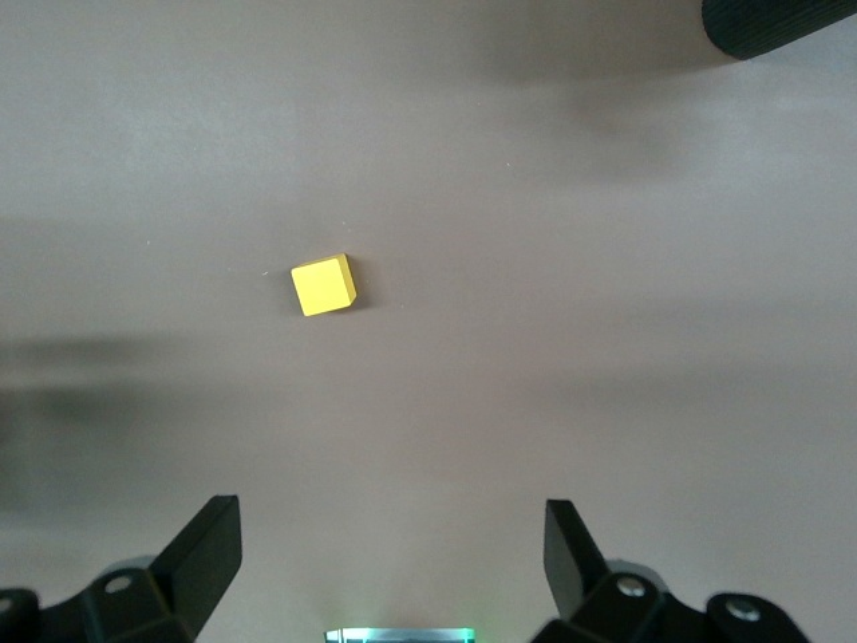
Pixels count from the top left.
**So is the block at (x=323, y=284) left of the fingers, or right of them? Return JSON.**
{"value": "left"}

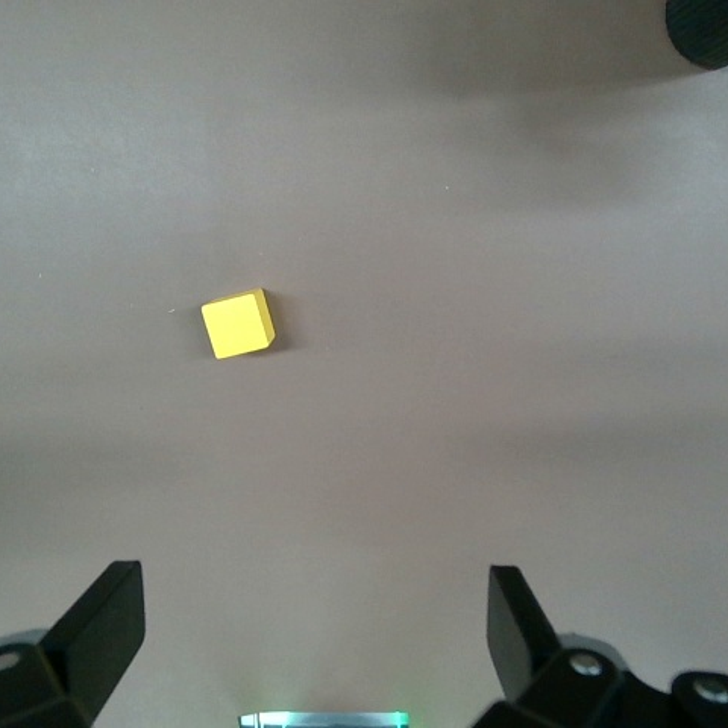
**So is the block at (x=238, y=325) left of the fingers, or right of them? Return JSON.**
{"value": "left"}

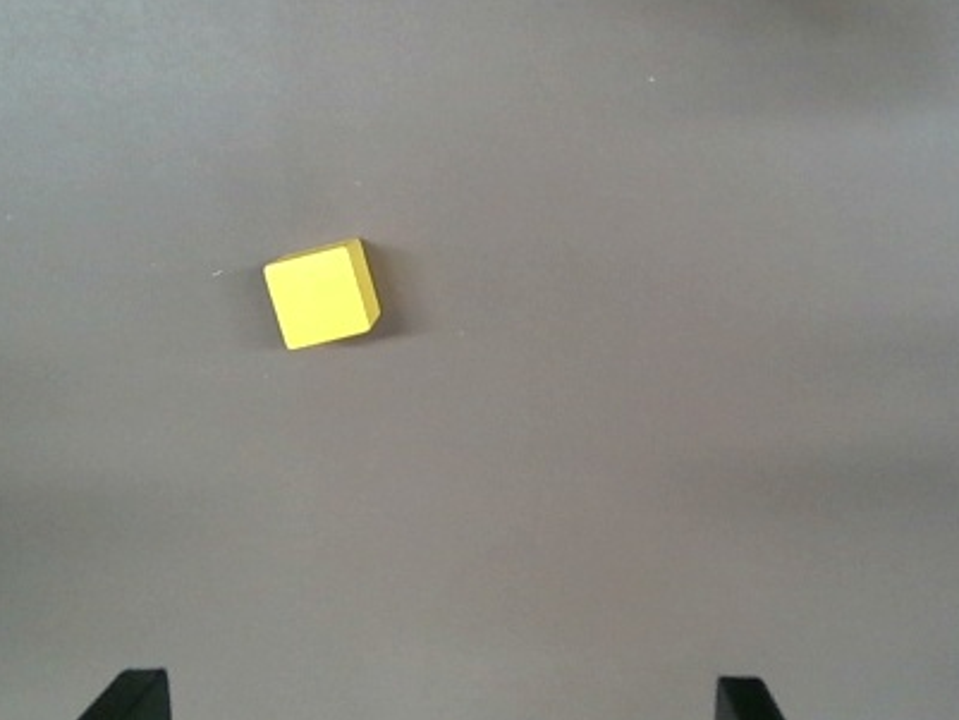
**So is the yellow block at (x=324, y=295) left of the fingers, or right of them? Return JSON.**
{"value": "left"}

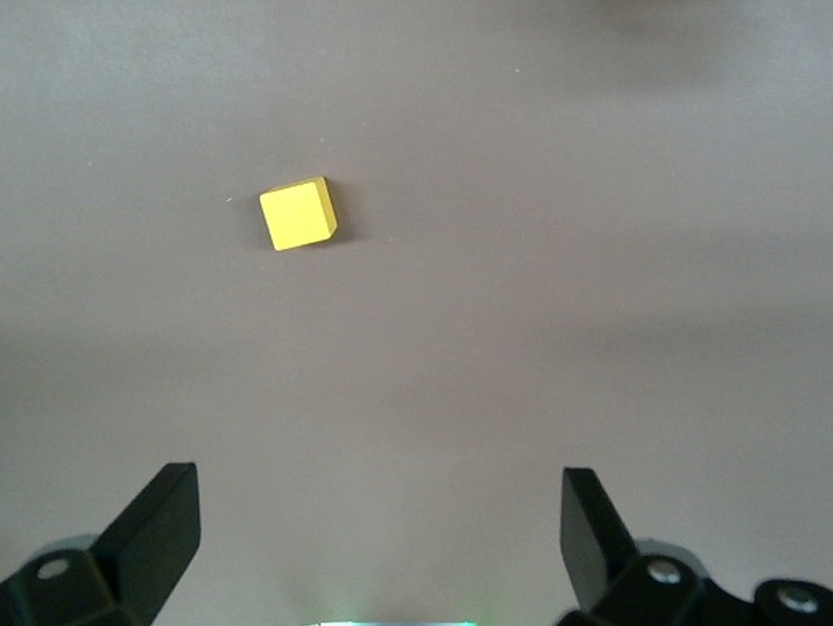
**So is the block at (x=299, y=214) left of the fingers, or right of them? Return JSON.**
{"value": "left"}

